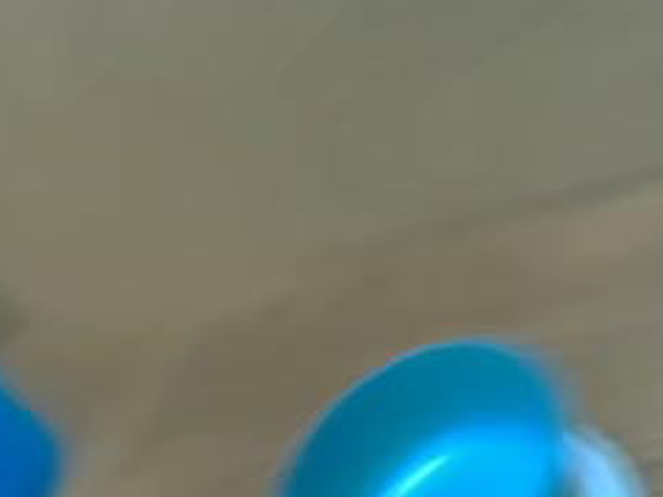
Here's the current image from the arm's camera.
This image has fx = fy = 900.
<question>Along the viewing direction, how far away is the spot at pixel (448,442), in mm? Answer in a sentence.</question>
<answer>In this image, the depth of the spot at pixel (448,442) is roughly 530 mm.</answer>
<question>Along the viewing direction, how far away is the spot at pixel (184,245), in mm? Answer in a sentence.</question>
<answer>In this image, the depth of the spot at pixel (184,245) is roughly 939 mm.</answer>
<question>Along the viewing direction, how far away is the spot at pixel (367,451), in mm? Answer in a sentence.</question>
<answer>In this image, the depth of the spot at pixel (367,451) is roughly 524 mm.</answer>
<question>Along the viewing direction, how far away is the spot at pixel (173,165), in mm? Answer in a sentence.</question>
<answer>In this image, the depth of the spot at pixel (173,165) is roughly 865 mm.</answer>
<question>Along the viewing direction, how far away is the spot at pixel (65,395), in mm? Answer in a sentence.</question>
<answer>In this image, the depth of the spot at pixel (65,395) is roughly 984 mm.</answer>
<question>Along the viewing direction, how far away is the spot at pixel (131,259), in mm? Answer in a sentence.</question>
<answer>In this image, the depth of the spot at pixel (131,259) is roughly 982 mm.</answer>
